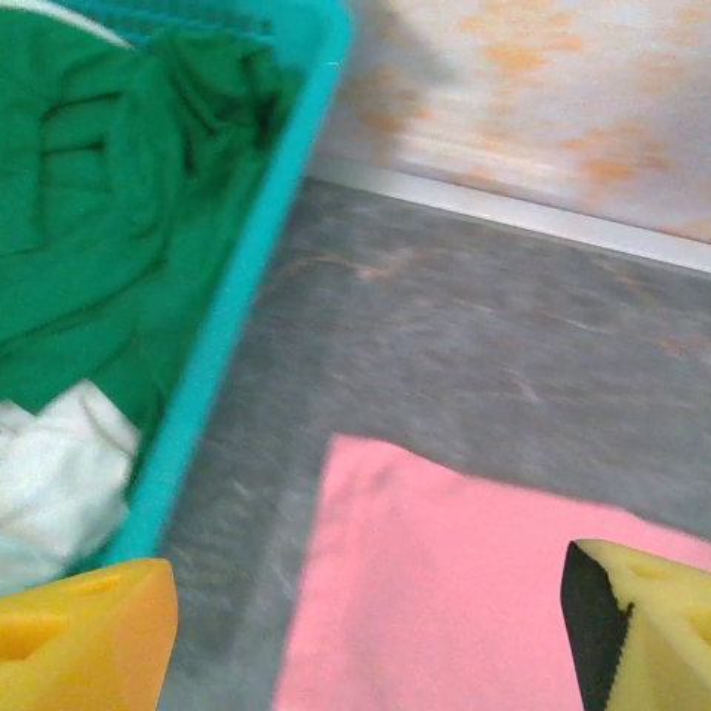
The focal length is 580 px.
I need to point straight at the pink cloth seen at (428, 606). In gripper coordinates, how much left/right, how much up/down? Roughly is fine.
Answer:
Right: 3 cm, then down: 16 cm
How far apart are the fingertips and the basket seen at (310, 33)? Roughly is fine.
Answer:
~28 cm
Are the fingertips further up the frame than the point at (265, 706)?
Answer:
Yes
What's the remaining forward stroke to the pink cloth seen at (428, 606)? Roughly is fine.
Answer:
~13 cm
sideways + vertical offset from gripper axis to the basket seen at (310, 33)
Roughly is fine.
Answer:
Left: 3 cm, then up: 9 cm
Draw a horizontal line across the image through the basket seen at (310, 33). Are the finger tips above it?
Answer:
No
